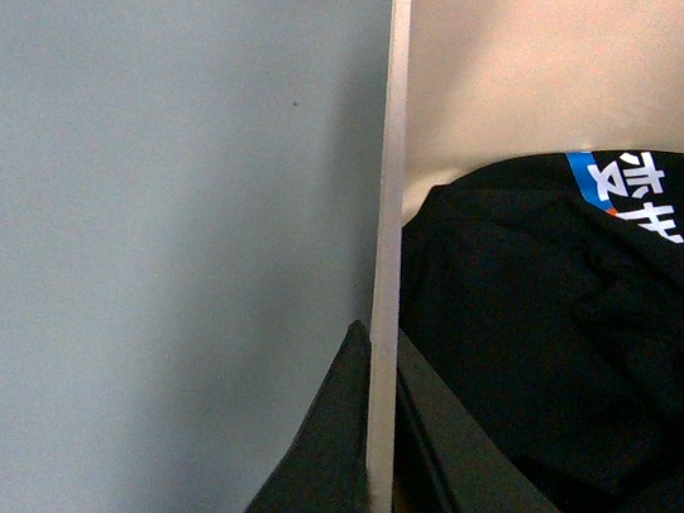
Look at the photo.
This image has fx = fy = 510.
- spatial distance the surface at (x=278, y=188) to the surface at (x=326, y=133): 6 centimetres
- depth to the surface at (x=326, y=133): 37 centimetres
- the surface at (x=429, y=258)-to-surface at (x=324, y=305) depth gap: 7 centimetres
- the surface at (x=278, y=188) range from camera: 36 centimetres
